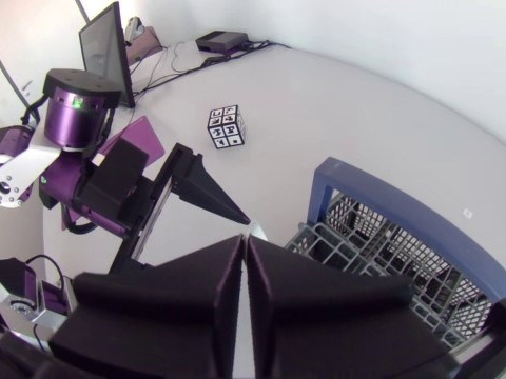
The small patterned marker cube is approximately 68 mm in width.
